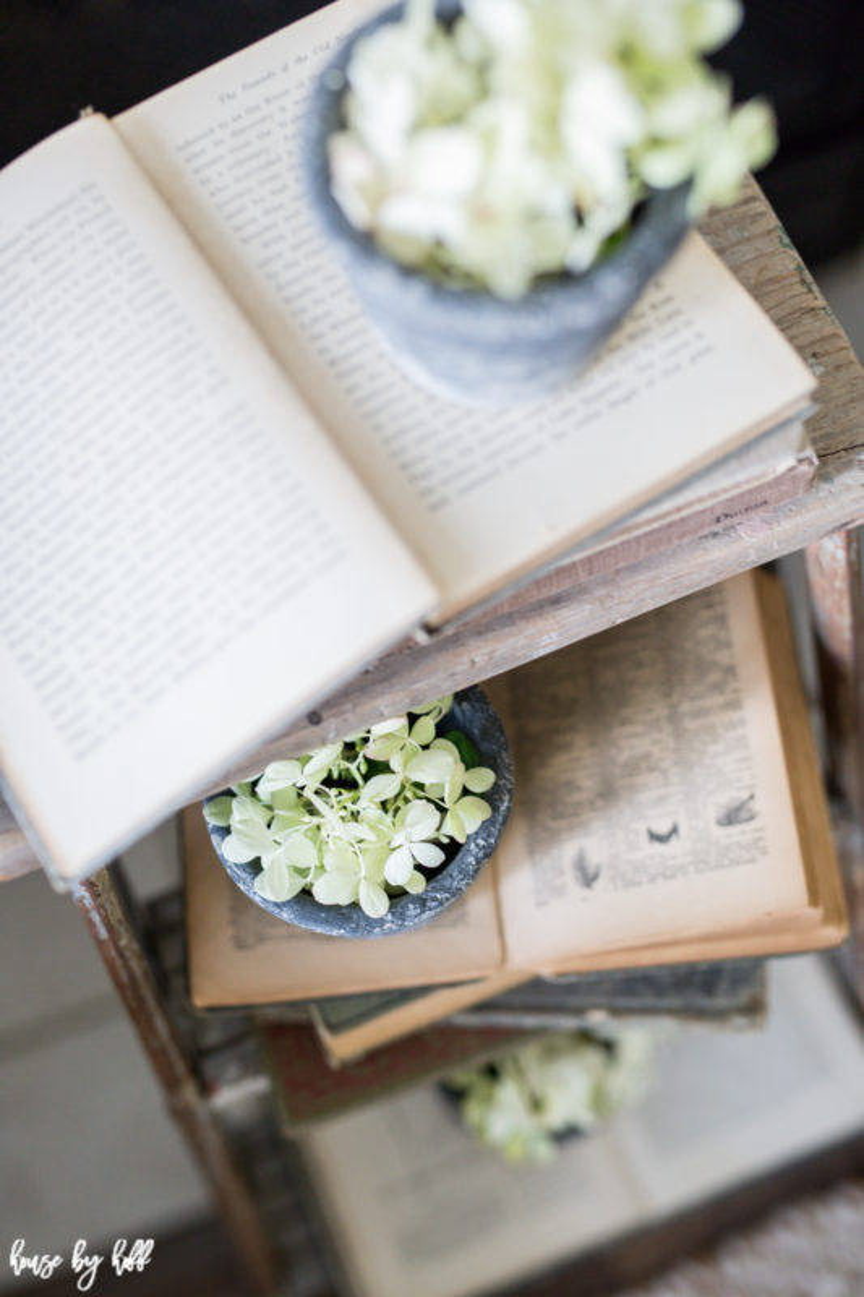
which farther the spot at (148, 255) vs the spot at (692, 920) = The spot at (692, 920)
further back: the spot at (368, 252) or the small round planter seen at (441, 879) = The small round planter seen at (441, 879)
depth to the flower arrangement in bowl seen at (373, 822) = 739 mm
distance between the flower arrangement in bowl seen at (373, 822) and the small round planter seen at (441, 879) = 37 mm
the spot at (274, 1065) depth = 942 mm
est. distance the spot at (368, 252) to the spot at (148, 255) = 105 mm
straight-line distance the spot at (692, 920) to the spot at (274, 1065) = 244 mm
